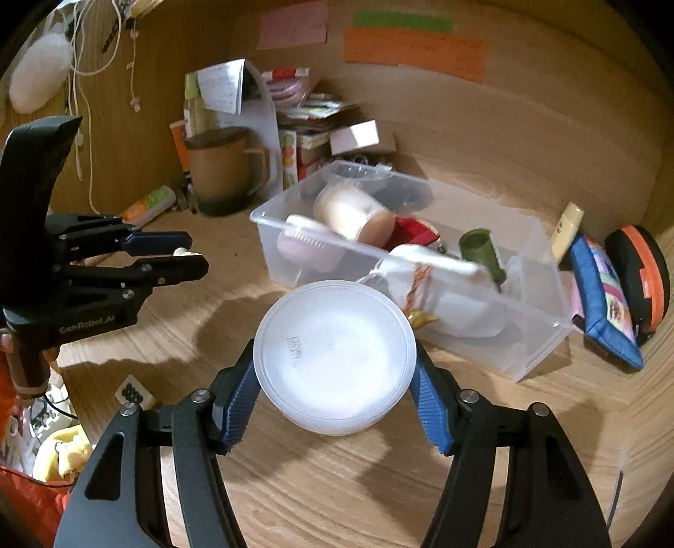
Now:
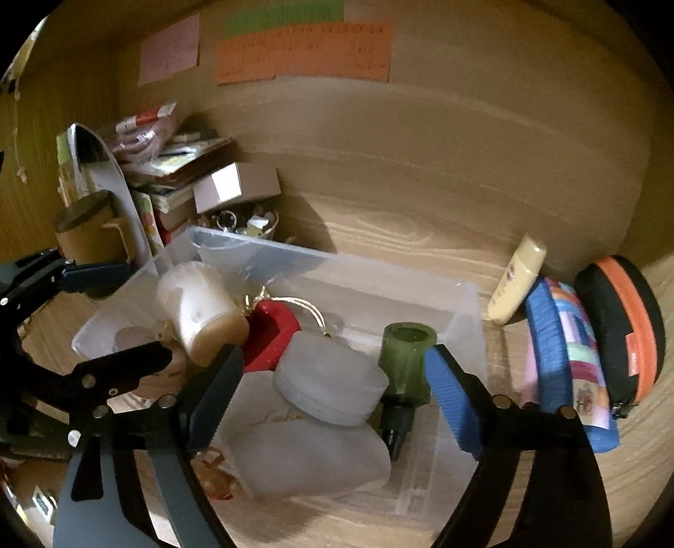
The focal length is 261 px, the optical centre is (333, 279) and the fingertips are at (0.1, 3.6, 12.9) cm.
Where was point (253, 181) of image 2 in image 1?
[383, 136]
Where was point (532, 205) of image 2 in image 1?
[575, 182]
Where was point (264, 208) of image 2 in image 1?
[385, 159]
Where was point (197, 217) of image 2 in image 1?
[330, 158]
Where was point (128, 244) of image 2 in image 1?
[266, 170]
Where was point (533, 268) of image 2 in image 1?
[575, 223]
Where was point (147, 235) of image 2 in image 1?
[283, 166]
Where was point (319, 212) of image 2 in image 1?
[424, 169]
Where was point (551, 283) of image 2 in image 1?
[587, 239]
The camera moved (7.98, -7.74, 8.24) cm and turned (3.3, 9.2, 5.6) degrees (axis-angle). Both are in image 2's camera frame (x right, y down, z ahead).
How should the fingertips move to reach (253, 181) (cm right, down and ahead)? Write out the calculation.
In image 1: (383, 136)
Lens distortion: too large to triangulate
Depth ~ 24.7 cm
Right of the camera ~ -8.2 cm
Down from the camera ~ -10.1 cm
Offset = (right, down, depth) - fingertips = (-8.2, -10.1, 24.7) - (0.1, 3.6, 12.9) = (-8.3, -13.7, 11.8) cm
Between the fingers? no
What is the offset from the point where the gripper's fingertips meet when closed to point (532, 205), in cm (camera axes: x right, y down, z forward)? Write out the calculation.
In image 1: (575, 182)
Lens distortion: too large to triangulate
Depth ~ 20.1 cm
Right of the camera ~ 20.5 cm
Down from the camera ~ -7.6 cm
Offset = (right, down, depth) - fingertips = (20.5, -7.6, 20.1) - (0.1, 3.6, 12.9) = (20.4, -11.2, 7.2) cm
Between the fingers? no
